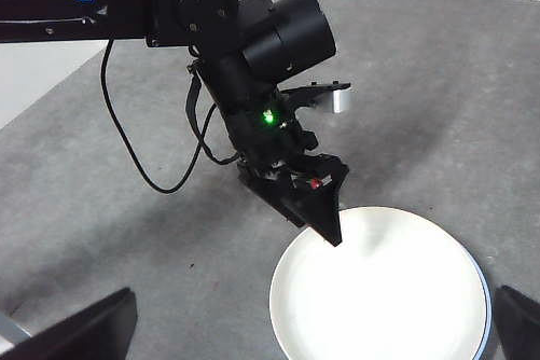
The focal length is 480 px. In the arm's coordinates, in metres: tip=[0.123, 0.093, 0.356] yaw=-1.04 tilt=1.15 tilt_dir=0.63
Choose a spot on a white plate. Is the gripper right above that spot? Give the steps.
White plate: at (383, 307)
Going straight down, the gripper lands: below the image
Offset right in the image ≈ -0.004 m
Offset up in the image ≈ 0.185 m
Image right, in the arm's axes = (cos(yaw), sin(yaw)) = (cos(-1.04), sin(-1.04)) = (0.506, -0.862)
Image up, in the arm's axes = (-sin(yaw), cos(yaw)) = (0.862, 0.506)
Move = offset right × image right + offset up × image up = -0.004 × (0.506, -0.862) + 0.185 × (0.862, 0.506) = (0.157, 0.097) m
Target = tip + move = (0.123, 0.093) + (0.157, 0.097) = (0.280, 0.190) m
Distance to move = √(0.157² + 0.097²) = 0.185 m
Lined up (within 0.02 m)? 0.185 ≥ 0.02, so no
